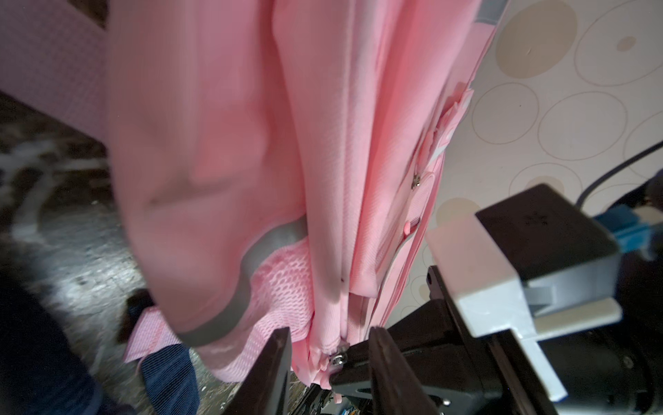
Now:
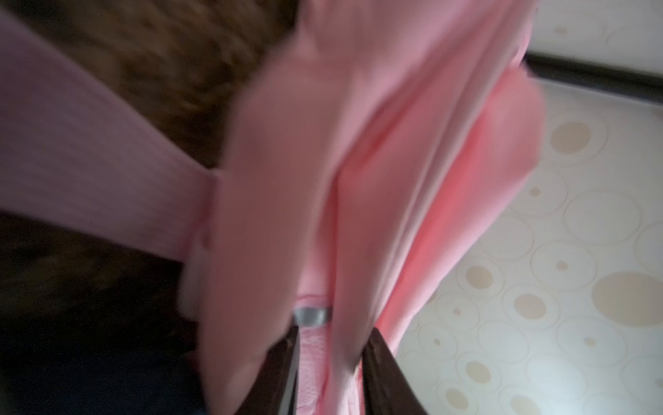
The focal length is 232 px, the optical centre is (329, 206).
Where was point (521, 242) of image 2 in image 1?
[595, 133]
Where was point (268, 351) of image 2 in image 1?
moved
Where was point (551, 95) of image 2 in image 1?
out of view
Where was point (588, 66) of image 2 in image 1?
out of view
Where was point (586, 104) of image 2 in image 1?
out of view
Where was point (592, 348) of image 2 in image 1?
out of view
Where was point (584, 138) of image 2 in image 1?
out of view
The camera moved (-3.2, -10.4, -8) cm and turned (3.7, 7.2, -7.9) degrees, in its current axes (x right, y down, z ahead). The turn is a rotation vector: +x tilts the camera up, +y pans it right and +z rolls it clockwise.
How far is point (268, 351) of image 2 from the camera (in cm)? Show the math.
Match in image 1: it moved, so can't triangulate
Depth: about 7.8 cm
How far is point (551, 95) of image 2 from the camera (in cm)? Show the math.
Match in image 1: out of view, so can't triangulate
Depth: about 45.7 cm
